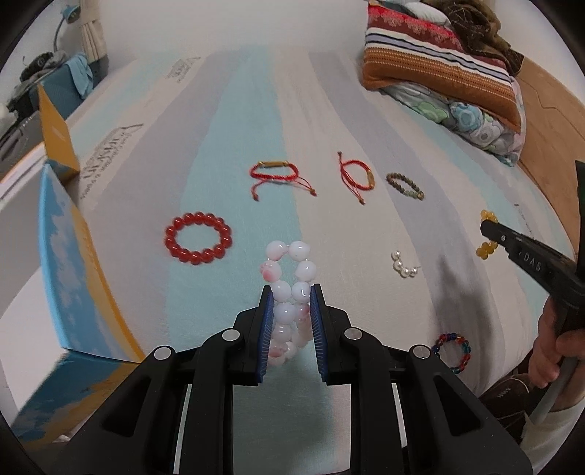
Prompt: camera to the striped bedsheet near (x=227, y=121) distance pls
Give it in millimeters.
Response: Roughly 406 mm

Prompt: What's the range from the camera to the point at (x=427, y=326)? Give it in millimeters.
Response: Roughly 213 mm

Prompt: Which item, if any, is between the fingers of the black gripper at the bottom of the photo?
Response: A string of whitish, translucent beads

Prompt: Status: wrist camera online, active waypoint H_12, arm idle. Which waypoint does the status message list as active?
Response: The active waypoint is H_12.

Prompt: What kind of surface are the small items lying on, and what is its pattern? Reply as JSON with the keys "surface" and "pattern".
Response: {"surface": "bedsheet", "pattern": "striped"}

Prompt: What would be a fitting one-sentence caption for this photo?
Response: Several beaded bracelets and red cords are spread out on a striped sheet in front of a black gripper.

